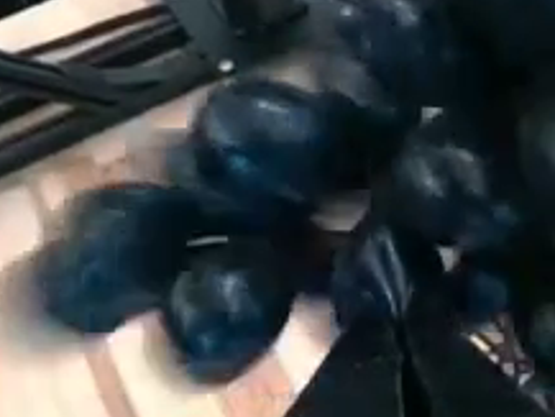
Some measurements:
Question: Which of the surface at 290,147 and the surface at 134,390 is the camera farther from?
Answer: The surface at 134,390

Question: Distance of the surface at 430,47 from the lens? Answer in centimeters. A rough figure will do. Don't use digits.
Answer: Twelve centimetres

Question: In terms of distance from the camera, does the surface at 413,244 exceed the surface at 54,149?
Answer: No

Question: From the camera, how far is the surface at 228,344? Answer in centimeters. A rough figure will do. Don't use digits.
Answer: Twelve centimetres

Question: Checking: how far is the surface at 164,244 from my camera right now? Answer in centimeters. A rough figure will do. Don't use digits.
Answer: Thirteen centimetres

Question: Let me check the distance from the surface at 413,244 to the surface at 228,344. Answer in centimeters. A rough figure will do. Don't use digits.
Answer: Three centimetres

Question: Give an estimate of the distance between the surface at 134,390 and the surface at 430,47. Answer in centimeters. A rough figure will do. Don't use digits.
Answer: Forty-two centimetres

